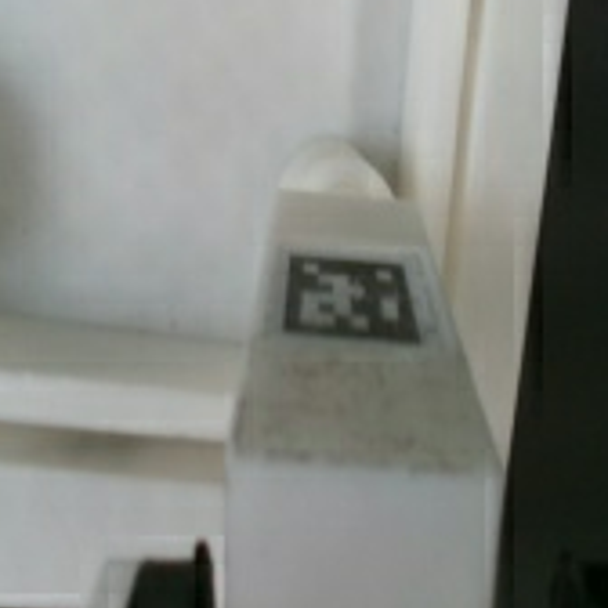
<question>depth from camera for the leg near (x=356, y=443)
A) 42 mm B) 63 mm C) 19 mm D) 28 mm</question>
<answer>B) 63 mm</answer>
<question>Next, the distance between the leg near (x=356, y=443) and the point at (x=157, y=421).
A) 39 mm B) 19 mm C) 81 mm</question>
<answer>C) 81 mm</answer>
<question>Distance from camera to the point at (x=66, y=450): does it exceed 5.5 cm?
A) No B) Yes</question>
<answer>B) Yes</answer>
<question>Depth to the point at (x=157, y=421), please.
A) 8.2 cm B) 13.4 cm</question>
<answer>B) 13.4 cm</answer>
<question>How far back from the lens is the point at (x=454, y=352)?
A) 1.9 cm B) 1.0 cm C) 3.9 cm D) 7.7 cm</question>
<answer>D) 7.7 cm</answer>
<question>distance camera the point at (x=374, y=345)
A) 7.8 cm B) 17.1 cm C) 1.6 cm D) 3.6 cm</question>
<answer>A) 7.8 cm</answer>
